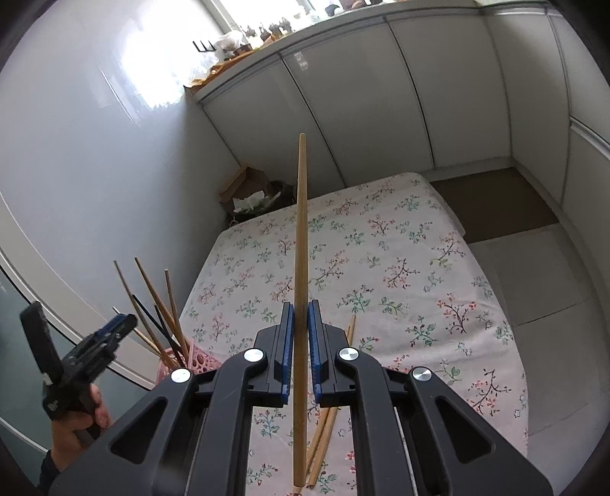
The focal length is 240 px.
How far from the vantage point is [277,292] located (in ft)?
1.364

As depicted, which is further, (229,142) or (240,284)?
(229,142)

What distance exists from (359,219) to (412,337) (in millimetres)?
257

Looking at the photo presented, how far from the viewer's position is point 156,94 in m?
0.581

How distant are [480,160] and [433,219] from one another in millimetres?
717

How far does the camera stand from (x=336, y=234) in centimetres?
44.8

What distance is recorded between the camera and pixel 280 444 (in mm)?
220

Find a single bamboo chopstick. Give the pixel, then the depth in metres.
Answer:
(301,229), 0.143 metres

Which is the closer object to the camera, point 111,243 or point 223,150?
point 111,243

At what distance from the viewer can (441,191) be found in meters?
0.829

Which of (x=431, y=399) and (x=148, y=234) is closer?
(x=431, y=399)

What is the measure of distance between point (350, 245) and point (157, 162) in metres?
0.638

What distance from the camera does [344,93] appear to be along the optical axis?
68.2 cm

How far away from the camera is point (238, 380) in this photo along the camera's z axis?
64 mm

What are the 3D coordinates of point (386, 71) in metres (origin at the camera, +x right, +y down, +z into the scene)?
(0.289, -0.619, 0.583)

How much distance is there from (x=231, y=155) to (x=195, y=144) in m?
0.215

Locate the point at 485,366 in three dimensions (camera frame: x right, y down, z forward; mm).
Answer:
(204, 125, 176)

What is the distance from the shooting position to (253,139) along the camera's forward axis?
880mm
